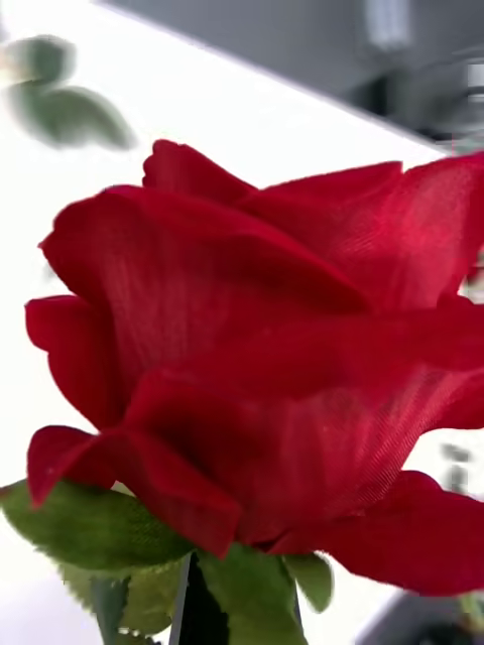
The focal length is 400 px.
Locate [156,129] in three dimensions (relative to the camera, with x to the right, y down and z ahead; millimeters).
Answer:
(-80, -188, 381)

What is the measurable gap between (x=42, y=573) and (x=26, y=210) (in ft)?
0.875

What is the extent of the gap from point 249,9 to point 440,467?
6.100ft

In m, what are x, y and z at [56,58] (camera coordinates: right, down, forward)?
(-0.150, -0.218, 0.322)

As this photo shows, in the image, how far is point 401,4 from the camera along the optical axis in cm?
259.0

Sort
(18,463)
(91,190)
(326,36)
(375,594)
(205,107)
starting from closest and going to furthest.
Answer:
(18,463), (91,190), (205,107), (375,594), (326,36)

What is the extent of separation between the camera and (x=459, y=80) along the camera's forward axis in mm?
1773

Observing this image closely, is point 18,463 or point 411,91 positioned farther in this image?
point 411,91

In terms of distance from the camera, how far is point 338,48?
6.753 feet

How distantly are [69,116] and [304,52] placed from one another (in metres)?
1.951

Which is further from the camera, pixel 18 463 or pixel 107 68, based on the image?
pixel 107 68

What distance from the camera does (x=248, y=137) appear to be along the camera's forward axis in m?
0.464

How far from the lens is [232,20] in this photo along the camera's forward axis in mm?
1567

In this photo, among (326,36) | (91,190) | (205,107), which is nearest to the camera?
(91,190)

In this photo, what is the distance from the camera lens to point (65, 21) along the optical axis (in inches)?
13.01

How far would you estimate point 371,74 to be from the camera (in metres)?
2.219

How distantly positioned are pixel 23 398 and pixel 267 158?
376mm

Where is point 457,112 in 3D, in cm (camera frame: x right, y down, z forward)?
(103.7, -100.7, 186.7)

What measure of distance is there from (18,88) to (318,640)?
0.629m

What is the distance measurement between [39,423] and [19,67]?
0.894 feet

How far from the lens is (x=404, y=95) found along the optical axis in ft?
6.915

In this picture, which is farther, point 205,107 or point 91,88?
point 205,107

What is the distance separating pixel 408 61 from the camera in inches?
101.27
